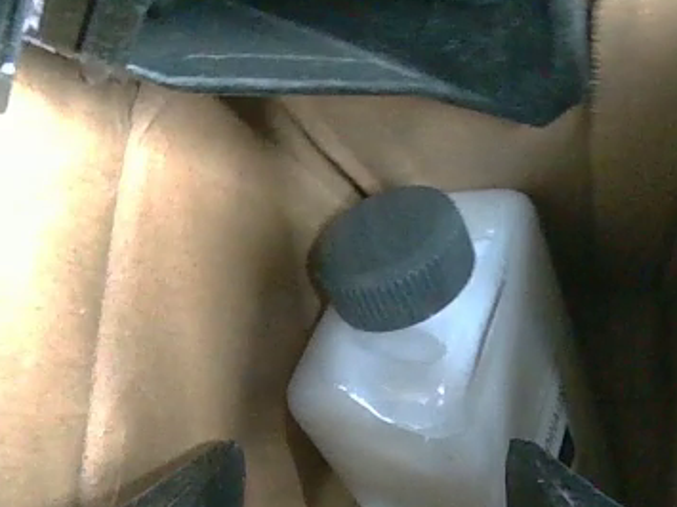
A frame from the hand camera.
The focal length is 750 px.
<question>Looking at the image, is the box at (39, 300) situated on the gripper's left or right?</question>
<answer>Looks like left.</answer>
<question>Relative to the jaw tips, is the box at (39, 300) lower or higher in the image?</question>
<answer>In the image, the box at (39, 300) appears higher than the jaw tips.</answer>
